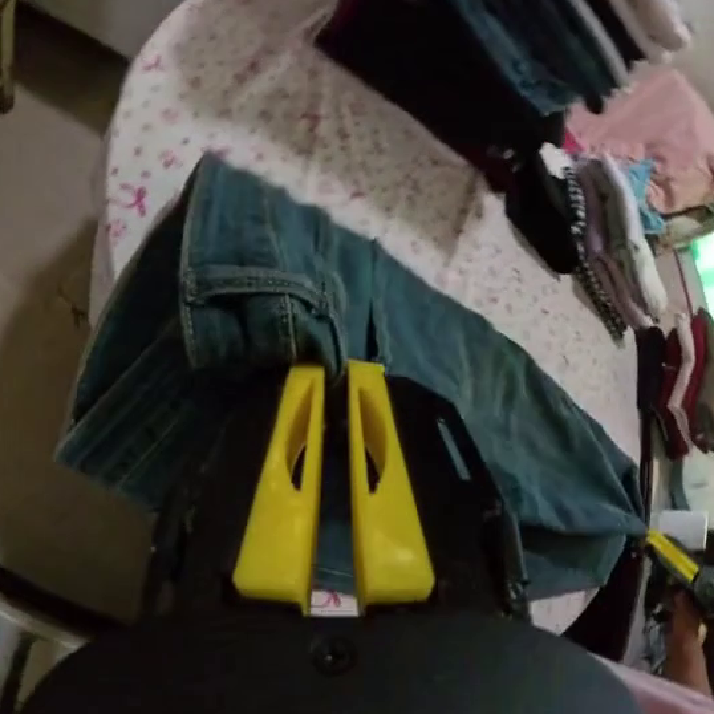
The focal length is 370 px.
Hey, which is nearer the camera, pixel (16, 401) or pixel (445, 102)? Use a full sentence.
Between pixel (16, 401) and pixel (445, 102), the one that comes first in depth is pixel (445, 102).
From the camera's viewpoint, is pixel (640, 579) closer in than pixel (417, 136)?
No.
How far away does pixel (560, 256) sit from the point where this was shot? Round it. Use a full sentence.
Pixel (560, 256) lies at roughly 0.61 m from the camera.
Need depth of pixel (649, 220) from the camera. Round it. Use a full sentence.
Looking through the camera, pixel (649, 220) is about 1.49 m away.
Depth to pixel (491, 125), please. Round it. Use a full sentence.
The distance between the lens and pixel (491, 125) is 0.46 m.
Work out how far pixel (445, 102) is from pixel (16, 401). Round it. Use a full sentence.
The segment joining pixel (445, 102) and pixel (16, 401) has a length of 1.08 m.
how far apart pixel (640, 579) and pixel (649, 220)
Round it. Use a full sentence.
Measured point to point, pixel (640, 579) and pixel (649, 220) are 1.67 m apart.
